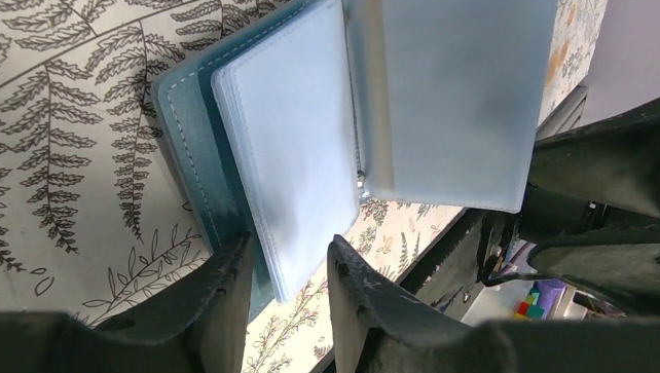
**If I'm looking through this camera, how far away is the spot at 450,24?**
The spot at 450,24 has a depth from the camera of 5.6 in.

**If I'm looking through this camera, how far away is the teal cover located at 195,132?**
The teal cover located at 195,132 has a depth from the camera of 4.5 in.

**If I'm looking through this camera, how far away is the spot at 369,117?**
The spot at 369,117 has a depth from the camera of 6.7 in.

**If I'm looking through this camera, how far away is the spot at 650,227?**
The spot at 650,227 has a depth from the camera of 5.5 in.

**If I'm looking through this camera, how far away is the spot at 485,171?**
The spot at 485,171 has a depth from the camera of 6.6 in.

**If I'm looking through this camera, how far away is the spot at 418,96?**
The spot at 418,96 has a depth from the camera of 6.3 in.

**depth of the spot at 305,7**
Looking through the camera, the spot at 305,7 is about 5.4 in away.

